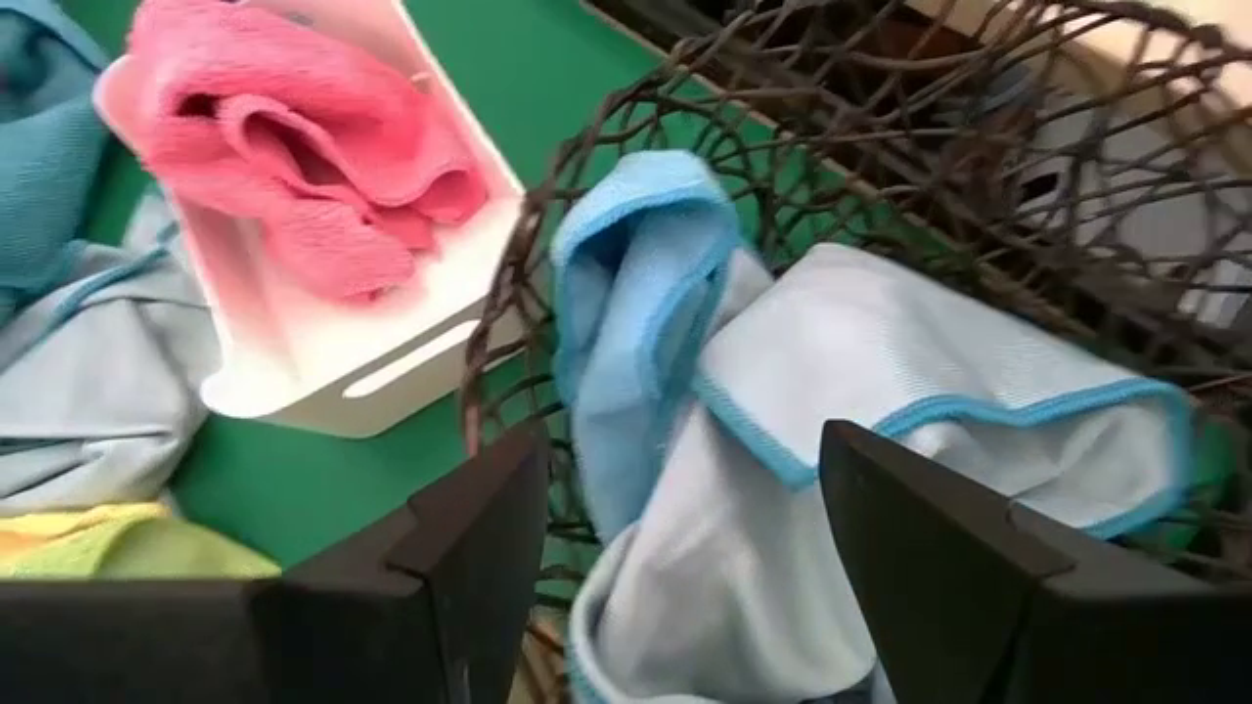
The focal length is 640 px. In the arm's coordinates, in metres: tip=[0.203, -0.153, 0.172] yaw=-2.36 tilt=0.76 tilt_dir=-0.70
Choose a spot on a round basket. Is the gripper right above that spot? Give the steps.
Round basket: at (822, 118)
Going straight down, the gripper lands at: (684, 519)
Error right in the picture: about 0.066 m
Error up in the picture: about 0.171 m
Picture right, in the arm's axes = (cos(yaw), sin(yaw)) = (cos(-2.36), sin(-2.36)) = (-0.710, -0.704)
Picture up, in the arm's axes = (-sin(yaw), cos(yaw)) = (0.704, -0.710)
Move = error right * picture right + error up * picture up = 0.066 * (-0.710, -0.704) + 0.171 * (0.704, -0.710) = (0.074, -0.168) m
Target = tip + move = (0.203, -0.153) + (0.074, -0.168) = (0.277, -0.321) m
Length of the move = sqrt(0.074^2 + (-0.168)^2) = 0.184 m
Lined up (within 0.02 m)? 0.184 >= 0.02, so no
